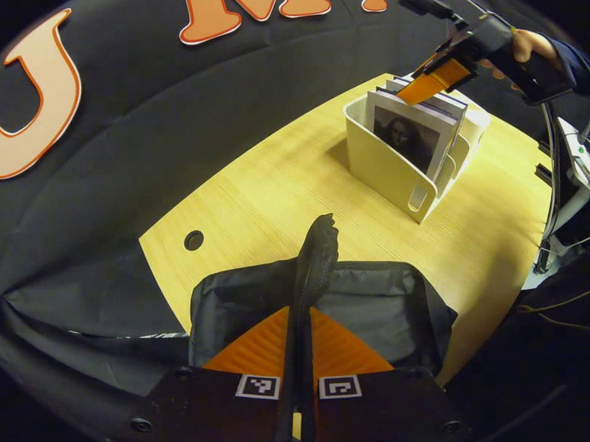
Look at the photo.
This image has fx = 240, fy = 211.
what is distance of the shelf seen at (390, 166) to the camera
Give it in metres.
Around 0.401 metres.
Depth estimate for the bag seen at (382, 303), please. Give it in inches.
Roughly 14.7 inches.
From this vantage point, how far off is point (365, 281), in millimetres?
387 millimetres or so.
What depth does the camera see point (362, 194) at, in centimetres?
Roughly 51.2 centimetres from the viewpoint.
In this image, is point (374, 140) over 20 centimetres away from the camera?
Yes.
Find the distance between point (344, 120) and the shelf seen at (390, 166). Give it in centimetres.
Roughly 31.8 centimetres.
